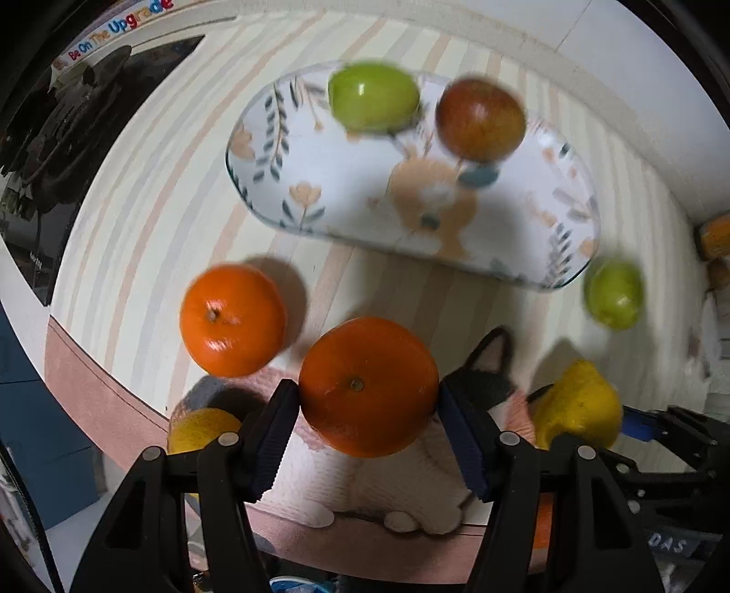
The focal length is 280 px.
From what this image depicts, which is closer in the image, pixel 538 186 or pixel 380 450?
pixel 380 450

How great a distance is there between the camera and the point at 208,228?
17.0 centimetres

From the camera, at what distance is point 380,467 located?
16.3 centimetres

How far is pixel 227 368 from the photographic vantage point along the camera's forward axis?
4.94 inches

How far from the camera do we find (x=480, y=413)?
0.285 ft

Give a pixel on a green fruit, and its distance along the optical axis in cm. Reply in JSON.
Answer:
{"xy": [374, 97], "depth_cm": 13.0}

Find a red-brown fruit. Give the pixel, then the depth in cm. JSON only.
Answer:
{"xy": [480, 120], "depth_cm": 12.9}

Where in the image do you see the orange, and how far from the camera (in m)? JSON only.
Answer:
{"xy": [368, 386], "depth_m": 0.104}

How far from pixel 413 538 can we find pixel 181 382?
0.205m

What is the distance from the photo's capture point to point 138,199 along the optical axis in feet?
0.553

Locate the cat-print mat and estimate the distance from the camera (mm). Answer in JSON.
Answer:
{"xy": [411, 497], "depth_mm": 162}

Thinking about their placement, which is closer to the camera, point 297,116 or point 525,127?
point 525,127

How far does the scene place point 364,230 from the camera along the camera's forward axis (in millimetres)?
156

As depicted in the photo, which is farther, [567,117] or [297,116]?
[567,117]

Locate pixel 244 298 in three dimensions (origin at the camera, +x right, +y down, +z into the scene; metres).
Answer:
(-0.058, -0.006, 0.124)

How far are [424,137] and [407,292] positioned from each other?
117mm

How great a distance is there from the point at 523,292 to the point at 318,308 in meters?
0.141

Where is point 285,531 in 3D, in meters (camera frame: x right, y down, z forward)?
(-0.061, 0.165, 0.154)

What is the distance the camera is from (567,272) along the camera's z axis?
153mm

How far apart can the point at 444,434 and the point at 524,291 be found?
113 mm

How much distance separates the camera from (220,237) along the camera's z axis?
0.170 metres
